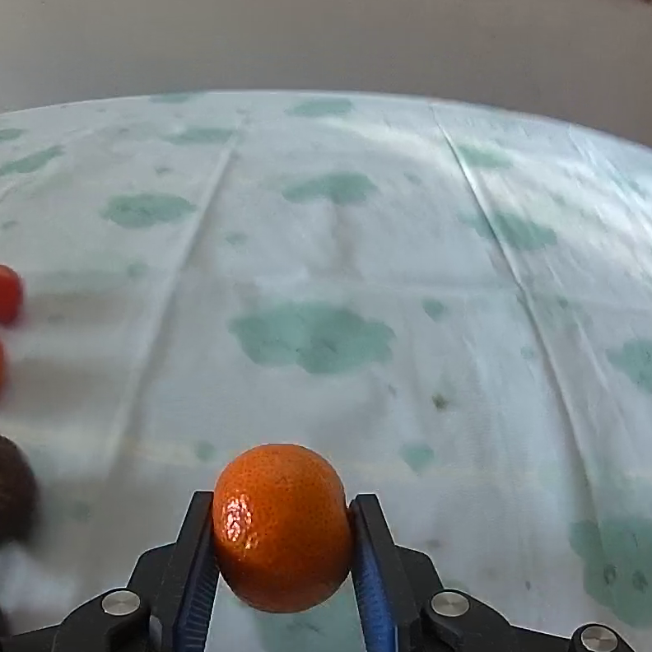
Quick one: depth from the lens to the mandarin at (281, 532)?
9.7 centimeters from the camera.
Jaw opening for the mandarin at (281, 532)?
2.8 centimeters wide.
